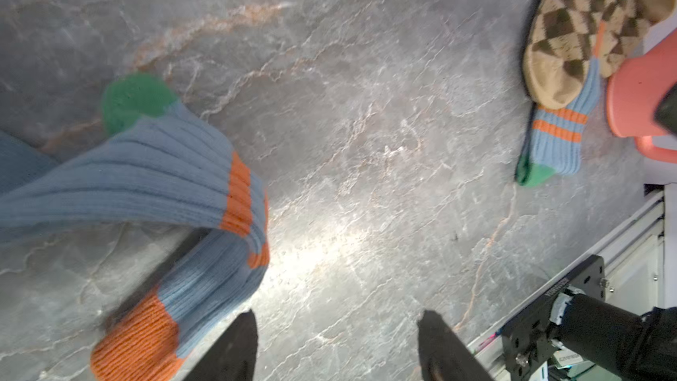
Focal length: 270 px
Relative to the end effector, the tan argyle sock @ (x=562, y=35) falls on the right.
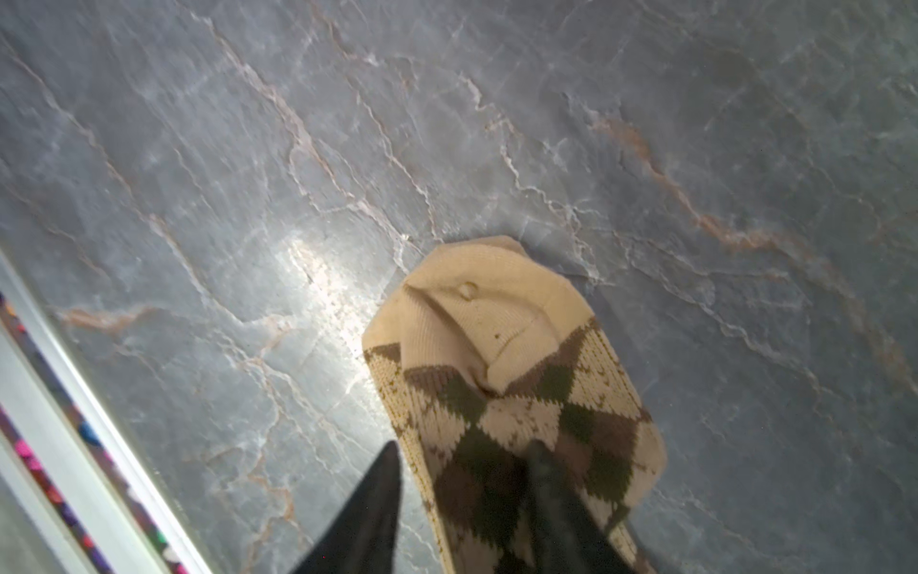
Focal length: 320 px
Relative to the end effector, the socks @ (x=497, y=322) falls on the right.
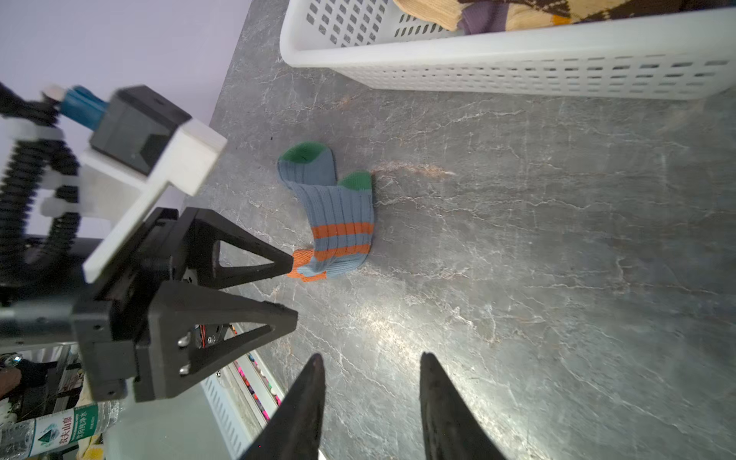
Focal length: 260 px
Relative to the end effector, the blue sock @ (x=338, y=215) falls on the left.
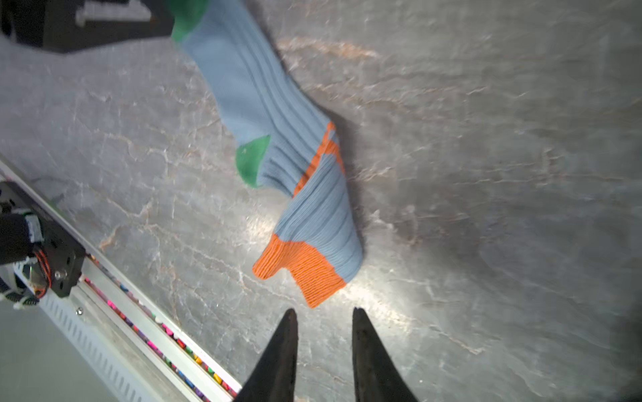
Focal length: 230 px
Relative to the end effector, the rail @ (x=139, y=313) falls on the left.
